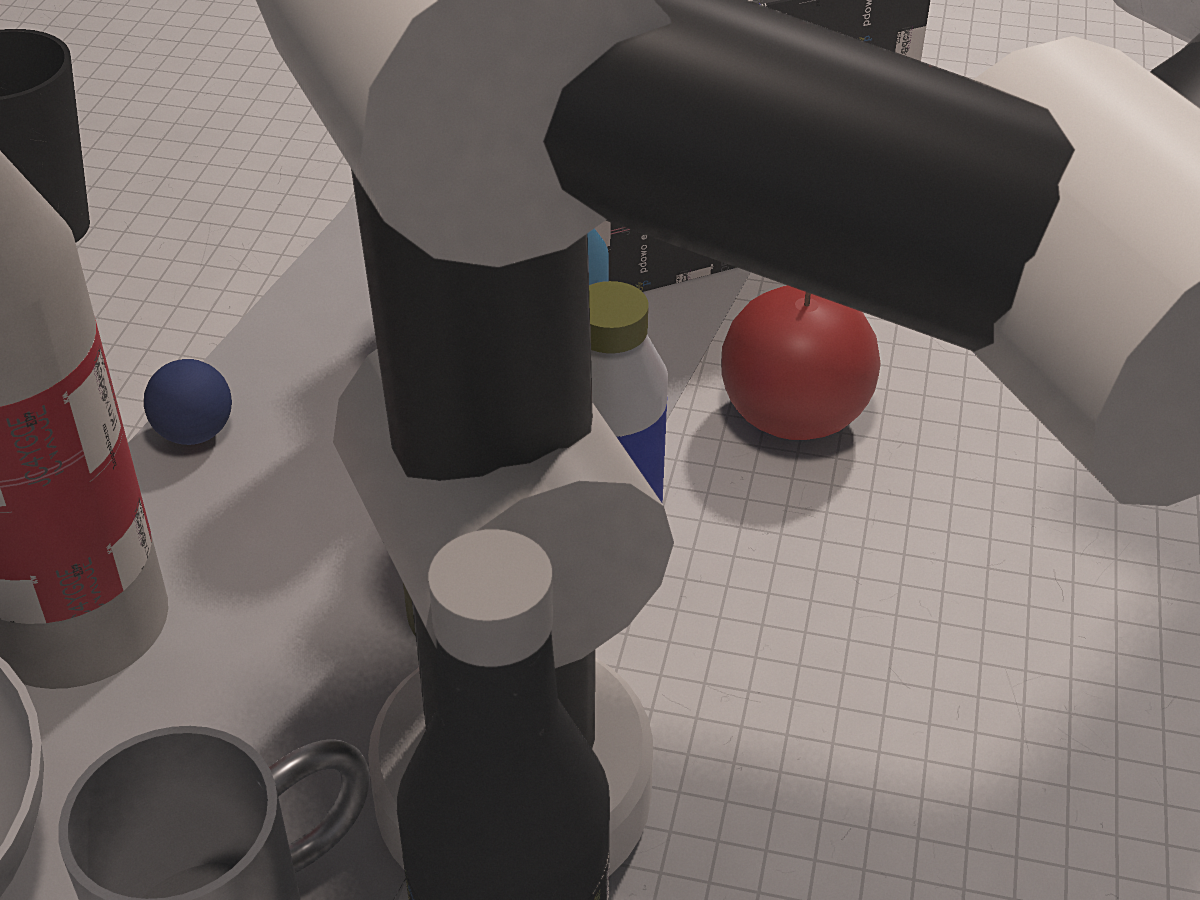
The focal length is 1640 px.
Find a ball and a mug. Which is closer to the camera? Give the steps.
Ball: pixel (187, 401), depth ≈ 74.1 cm
Mug: pixel (199, 818), depth ≈ 57.9 cm
Comparison: 57.9 < 74.1
Closer to the camera: mug
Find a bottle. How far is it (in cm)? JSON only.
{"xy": [500, 743], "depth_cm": 41.8}
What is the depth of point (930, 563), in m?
0.716
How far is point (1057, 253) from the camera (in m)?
0.367
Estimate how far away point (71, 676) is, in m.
0.658
